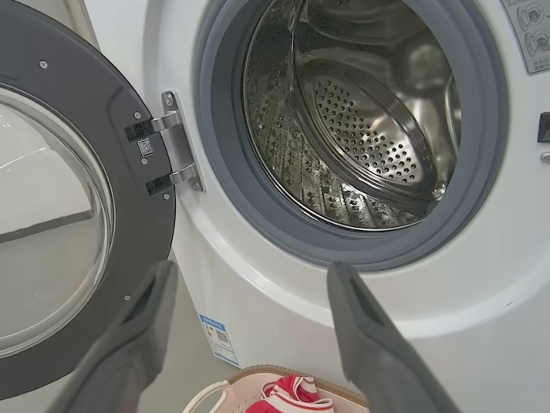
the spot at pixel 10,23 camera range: 35.1 centimeters
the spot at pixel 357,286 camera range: 8.8 centimeters
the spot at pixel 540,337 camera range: 33.5 centimeters
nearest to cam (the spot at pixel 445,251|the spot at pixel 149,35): the spot at pixel 445,251
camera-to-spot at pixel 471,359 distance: 38.4 centimeters
